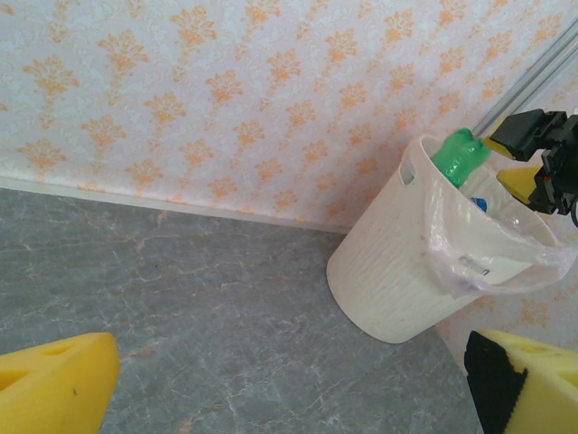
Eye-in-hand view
<question>please estimate depth for the surface at (57, 169)</question>
<answer>53.6 cm</answer>
<question>The surface at (442, 371) vs the surface at (101, 218): is the first one farther from the camera?</question>
<answer>yes</answer>
<question>I want to know how far the surface at (473, 23) is from the camera.</question>
<answer>58.4 cm</answer>
<question>the depth at the surface at (267, 406)?</question>
<answer>45.2 cm</answer>
<question>What is the depth value of the surface at (228, 167)?</question>
<answer>64.3 cm</answer>
<question>Under 140 cm from the camera, the surface at (271, 268)?</question>
<answer>yes</answer>
